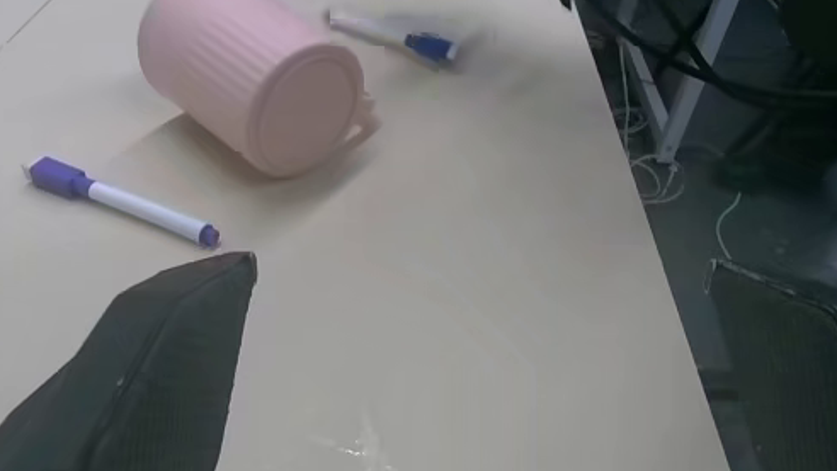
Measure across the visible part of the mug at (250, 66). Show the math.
Real span ~ 7.1 cm
Endpoints: (204, 127), (293, 11)
Apparent span = sqrt((293 - 204)**2 + (127 - 11)**2) = 146 px
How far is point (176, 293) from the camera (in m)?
0.08
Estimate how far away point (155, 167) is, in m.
0.35
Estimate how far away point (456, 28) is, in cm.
48.6
